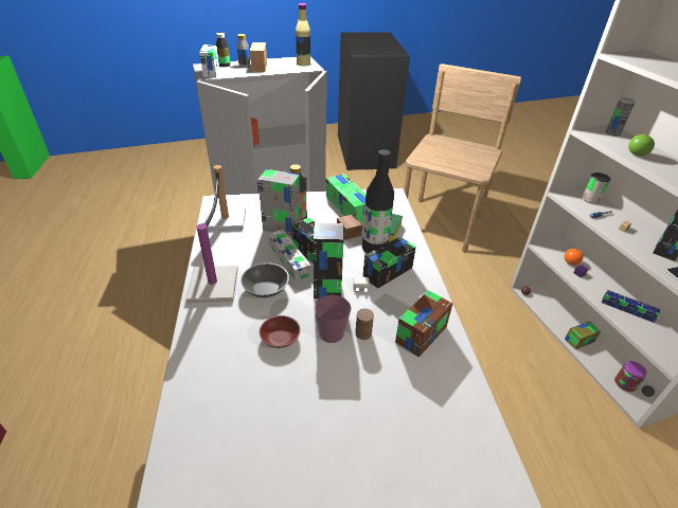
Q1. What's the camera's distance to the box located at (289, 255)? Report lengths in centimeters. Roughly is fine.
A1. That's 121 centimeters.

Q2. How far does the bowl located at (265, 279) lie from the point of view of this shot? Report lengths in centimeters. Roughly is fine.
A2. About 119 centimeters.

Q3. Is the camera closer to pixel (443, 305) than to pixel (239, 236)? Reply YES or NO.
A3. YES

Q4. Next, the distance between the bowl located at (265, 279) and the box located at (289, 255). Report lengths in centimeters. Roughly is fine.
A4. approx 9 centimeters

